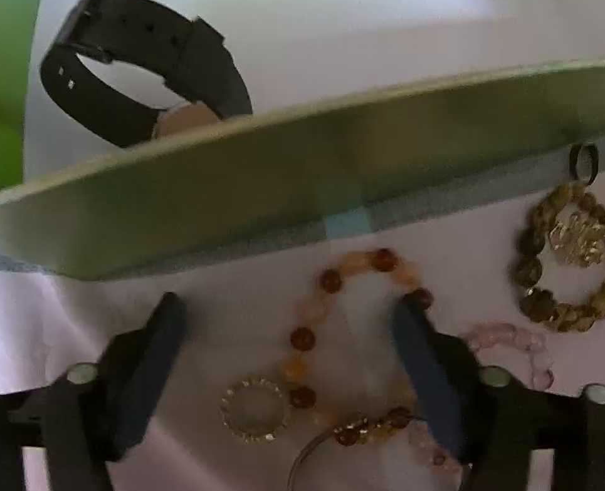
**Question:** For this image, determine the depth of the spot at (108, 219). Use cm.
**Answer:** 7.2

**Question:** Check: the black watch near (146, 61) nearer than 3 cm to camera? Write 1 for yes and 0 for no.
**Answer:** 0

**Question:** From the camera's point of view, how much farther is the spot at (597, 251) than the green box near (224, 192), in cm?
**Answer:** 4.1

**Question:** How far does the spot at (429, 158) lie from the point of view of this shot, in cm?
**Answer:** 9.8

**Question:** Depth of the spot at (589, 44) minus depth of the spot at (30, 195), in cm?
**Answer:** 10.3

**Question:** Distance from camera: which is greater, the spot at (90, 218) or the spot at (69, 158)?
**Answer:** spot at (69, 158)

